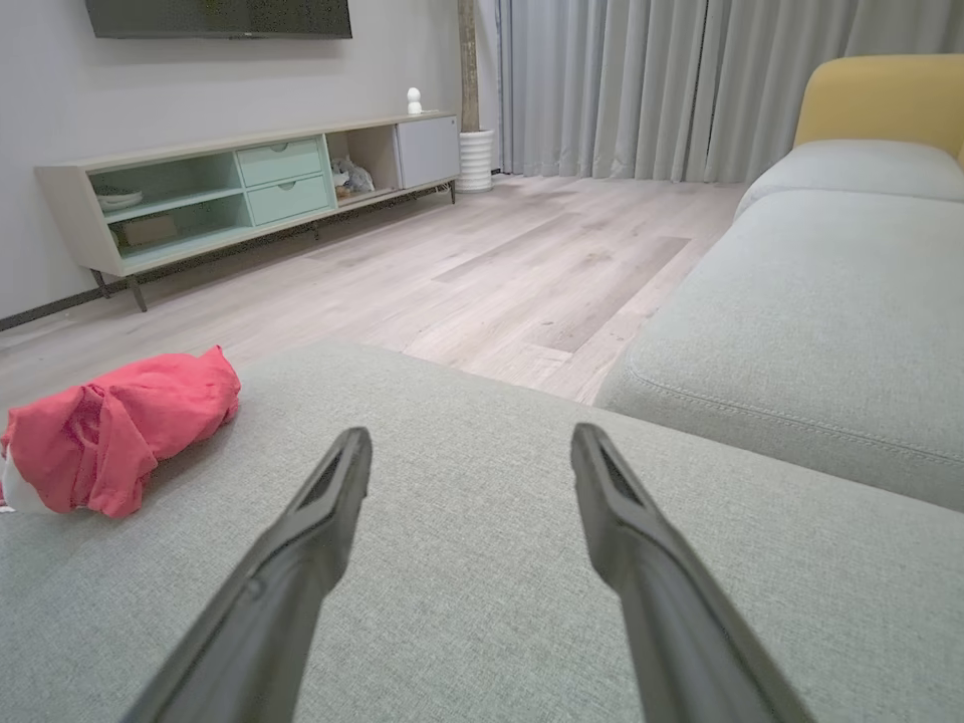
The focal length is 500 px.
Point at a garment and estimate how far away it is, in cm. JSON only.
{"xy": [111, 431], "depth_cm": 33.8}
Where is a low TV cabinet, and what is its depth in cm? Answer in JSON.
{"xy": [251, 190], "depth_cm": 199.3}
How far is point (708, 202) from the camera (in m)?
2.705
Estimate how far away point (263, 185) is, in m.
2.021
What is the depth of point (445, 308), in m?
1.641
